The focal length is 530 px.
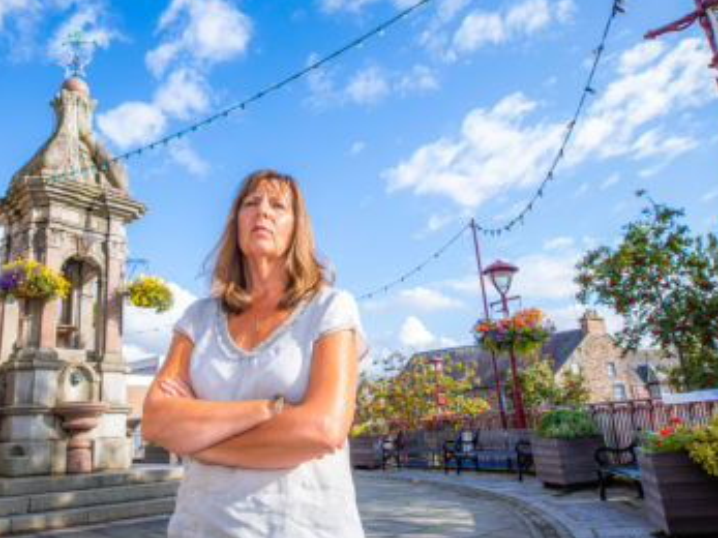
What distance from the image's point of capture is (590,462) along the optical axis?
867cm

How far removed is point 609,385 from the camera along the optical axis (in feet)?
110

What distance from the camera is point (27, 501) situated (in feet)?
20.1

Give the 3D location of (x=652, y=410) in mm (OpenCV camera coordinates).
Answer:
(5038, 2540, 9883)

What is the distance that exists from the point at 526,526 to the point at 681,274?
37.6 feet

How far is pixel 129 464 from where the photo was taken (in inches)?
320

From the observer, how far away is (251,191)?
5.08ft

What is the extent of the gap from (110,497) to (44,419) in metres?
1.61

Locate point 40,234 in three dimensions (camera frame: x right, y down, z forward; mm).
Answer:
(-5453, -572, 8341)

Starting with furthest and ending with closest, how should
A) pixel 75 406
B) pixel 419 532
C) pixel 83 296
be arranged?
pixel 83 296 > pixel 75 406 > pixel 419 532

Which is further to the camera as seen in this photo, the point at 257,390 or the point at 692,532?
the point at 692,532

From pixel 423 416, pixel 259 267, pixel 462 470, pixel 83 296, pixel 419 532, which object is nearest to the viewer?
pixel 259 267

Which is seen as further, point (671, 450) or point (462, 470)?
point (462, 470)

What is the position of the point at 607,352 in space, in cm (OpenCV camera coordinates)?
(1463, 525, 3393)

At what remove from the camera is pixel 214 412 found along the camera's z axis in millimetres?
1153

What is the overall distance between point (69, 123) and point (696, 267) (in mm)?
15418

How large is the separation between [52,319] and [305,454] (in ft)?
27.5

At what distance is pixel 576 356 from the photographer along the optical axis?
32019mm

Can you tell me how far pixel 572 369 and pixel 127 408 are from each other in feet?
92.1

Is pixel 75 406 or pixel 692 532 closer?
pixel 692 532

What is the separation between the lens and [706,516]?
4.88m

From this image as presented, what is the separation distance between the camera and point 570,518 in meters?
6.43

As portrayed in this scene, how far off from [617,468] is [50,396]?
841cm
